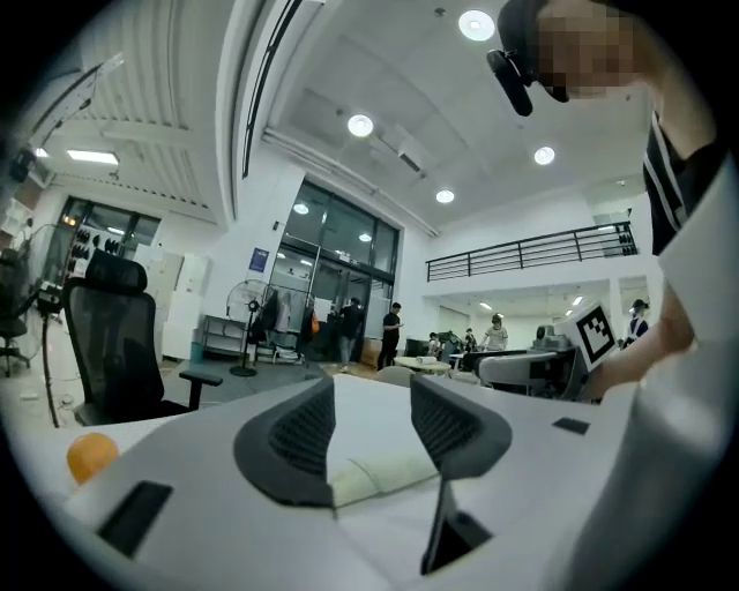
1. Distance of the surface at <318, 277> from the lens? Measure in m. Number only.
3.94
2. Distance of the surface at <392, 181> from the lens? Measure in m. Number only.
4.51
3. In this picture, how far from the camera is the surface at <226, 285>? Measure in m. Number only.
2.58
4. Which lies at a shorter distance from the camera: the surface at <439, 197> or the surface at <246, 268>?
surface at <246, 268>
